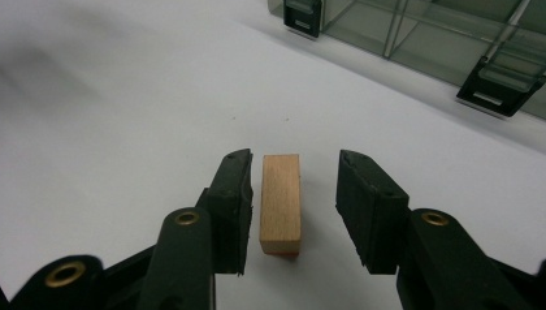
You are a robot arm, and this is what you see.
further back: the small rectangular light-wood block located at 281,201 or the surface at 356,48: The surface at 356,48
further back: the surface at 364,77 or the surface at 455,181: The surface at 364,77
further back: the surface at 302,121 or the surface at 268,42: The surface at 268,42
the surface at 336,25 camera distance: 18.0 cm
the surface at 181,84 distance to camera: 18.1 cm
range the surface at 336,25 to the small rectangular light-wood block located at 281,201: 13.6 cm
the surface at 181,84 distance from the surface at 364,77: 11.4 cm
